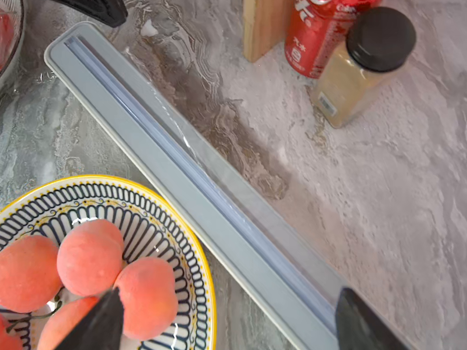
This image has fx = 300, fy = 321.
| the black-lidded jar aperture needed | 4 cm |
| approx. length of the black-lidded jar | 10 cm |
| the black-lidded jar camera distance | 20 cm |
